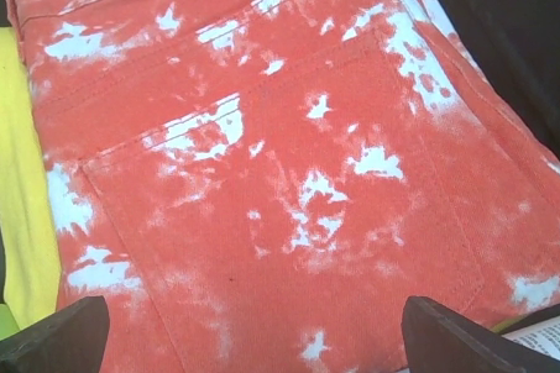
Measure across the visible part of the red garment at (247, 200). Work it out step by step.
Physical size ≈ 23.1 cm
Edge pixels: (56, 221), (559, 166)
Apparent size = √((559 - 56)² + (221 - 166)²) = 506 px
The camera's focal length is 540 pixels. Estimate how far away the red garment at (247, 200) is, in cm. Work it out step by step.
Distance = focal length · physical size / apparent size = 540 · 23.1 / 506 = 24.7 cm
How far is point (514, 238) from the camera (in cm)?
22.3
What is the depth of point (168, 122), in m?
0.264
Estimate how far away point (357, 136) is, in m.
0.246
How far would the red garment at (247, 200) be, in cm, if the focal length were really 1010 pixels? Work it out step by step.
Distance = focal length · physical size / apparent size = 1010 · 23.1 / 506 = 46.1 cm
